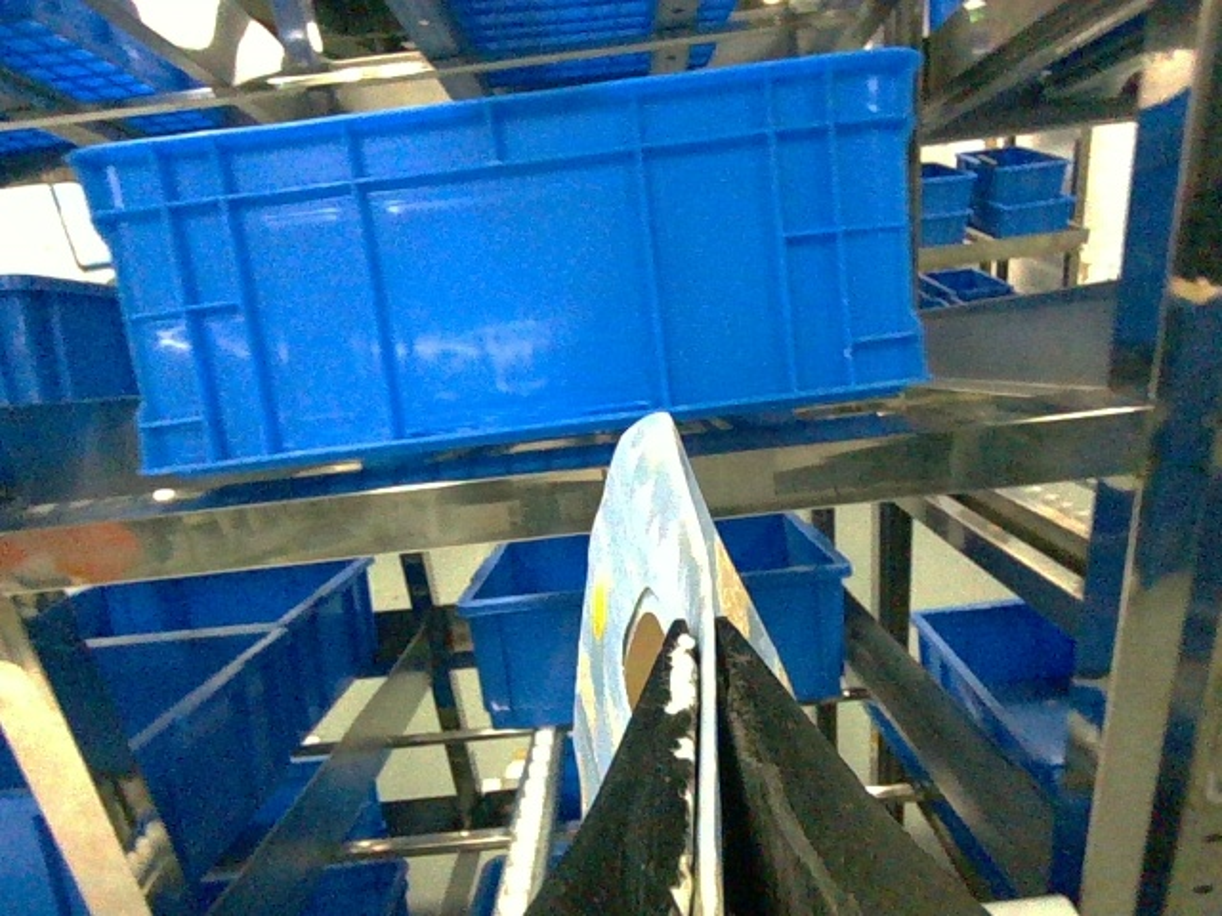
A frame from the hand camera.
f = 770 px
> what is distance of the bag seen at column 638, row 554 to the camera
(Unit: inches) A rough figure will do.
6
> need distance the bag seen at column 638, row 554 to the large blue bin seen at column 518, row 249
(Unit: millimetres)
262
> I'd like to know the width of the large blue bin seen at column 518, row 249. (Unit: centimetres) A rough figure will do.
16
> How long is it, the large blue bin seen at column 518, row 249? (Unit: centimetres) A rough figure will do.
39
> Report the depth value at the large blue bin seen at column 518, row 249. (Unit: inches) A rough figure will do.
15
